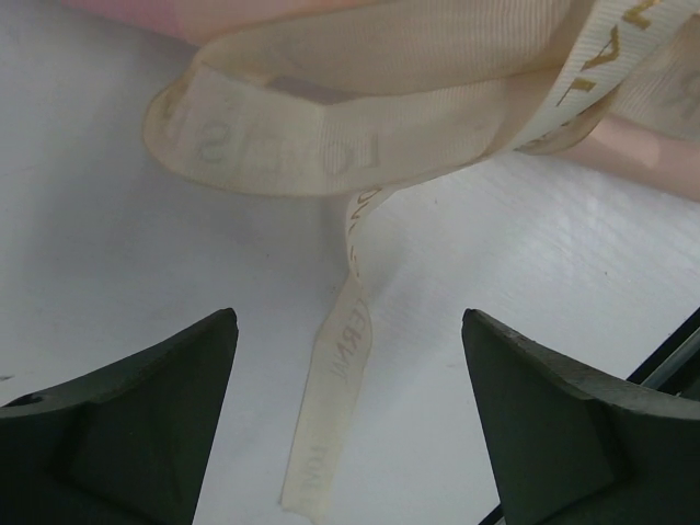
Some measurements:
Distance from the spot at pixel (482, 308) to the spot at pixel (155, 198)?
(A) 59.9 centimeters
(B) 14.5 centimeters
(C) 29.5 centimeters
(B)
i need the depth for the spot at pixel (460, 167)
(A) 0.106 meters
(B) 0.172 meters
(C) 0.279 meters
(A)
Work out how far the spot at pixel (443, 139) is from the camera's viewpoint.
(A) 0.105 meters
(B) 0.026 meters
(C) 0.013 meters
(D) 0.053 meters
(A)
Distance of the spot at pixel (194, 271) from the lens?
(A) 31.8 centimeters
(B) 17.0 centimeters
(B)
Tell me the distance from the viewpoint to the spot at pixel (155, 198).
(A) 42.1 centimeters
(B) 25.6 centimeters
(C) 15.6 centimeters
(C)
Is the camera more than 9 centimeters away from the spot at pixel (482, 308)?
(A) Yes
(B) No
(A)
